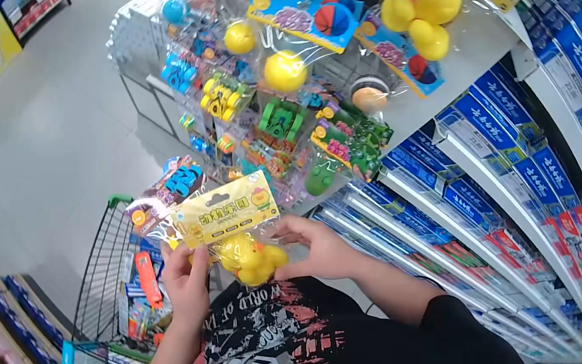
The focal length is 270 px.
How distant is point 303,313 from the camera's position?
0.355 metres

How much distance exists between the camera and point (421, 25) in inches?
8.59

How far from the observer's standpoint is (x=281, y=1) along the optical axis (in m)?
0.258

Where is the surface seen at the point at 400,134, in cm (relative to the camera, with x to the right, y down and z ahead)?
(19.5, -8.3, 43.7)

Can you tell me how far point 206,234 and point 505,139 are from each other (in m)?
0.518

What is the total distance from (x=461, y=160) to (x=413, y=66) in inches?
10.54

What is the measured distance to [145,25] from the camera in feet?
2.074

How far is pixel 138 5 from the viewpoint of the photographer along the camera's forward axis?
590 millimetres

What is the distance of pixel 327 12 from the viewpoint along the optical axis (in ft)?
0.845

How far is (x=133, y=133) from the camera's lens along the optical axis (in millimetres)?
1523

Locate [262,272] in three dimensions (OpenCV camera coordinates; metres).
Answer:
(-0.039, 0.126, 0.354)

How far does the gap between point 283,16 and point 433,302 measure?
18.12 inches

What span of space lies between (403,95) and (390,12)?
17.5 centimetres

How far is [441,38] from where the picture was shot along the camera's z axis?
22.0cm

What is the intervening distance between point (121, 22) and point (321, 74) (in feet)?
2.693

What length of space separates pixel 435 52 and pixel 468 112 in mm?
202

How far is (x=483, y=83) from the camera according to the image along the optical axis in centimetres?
34.0

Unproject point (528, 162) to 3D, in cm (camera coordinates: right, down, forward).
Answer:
(46.2, -3.1, 35.6)
